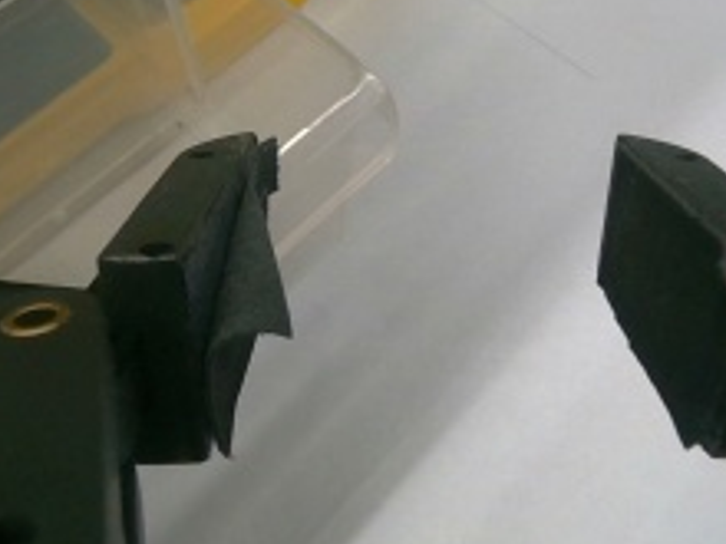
### Tell me how far into the scene the surface at (608, 456) sits, measured from the camera.
It's roughly 0.213 m from the lens.

### I need to know: is the surface at (4, 60) over 0.1 m from the camera? (Y/N)
Y

### Depth to the surface at (232, 370), please.
Its depth is about 0.094 m.

